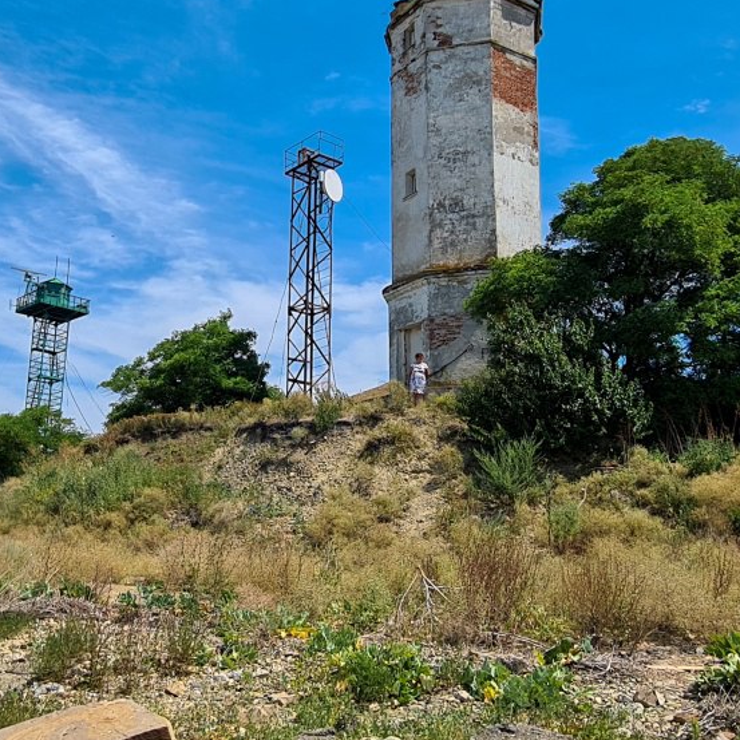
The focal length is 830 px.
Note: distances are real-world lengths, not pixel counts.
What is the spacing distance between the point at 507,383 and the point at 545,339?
1.10m

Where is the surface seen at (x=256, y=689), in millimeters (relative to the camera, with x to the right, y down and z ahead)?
(-808, 2221, 5675)

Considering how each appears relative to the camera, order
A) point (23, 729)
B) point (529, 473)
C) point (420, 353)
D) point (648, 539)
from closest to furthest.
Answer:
point (23, 729), point (648, 539), point (529, 473), point (420, 353)

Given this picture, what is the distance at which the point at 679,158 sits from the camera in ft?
60.5

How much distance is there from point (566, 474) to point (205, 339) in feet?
45.4

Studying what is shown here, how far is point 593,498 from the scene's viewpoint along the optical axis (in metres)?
14.1

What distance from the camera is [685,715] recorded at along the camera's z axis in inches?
205

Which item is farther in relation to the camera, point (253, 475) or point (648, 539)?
point (253, 475)

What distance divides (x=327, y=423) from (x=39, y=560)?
9203mm

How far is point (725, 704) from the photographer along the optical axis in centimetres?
524

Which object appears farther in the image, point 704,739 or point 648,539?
point 648,539

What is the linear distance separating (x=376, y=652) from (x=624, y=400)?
11.2m

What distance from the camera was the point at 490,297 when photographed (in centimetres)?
1906

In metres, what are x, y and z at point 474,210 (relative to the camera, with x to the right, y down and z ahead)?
(2.74, -4.33, 22.97)

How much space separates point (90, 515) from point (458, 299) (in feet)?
37.1

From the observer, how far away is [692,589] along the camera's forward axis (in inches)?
311

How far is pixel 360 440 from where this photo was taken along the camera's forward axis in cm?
1859

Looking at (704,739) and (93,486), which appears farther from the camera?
(93,486)

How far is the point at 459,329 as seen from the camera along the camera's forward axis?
2248 cm

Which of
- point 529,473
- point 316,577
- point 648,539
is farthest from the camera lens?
point 529,473

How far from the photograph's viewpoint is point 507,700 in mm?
5348

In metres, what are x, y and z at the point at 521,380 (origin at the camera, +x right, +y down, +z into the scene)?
(2.82, 0.22, 16.28)

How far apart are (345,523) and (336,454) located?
12.1 feet
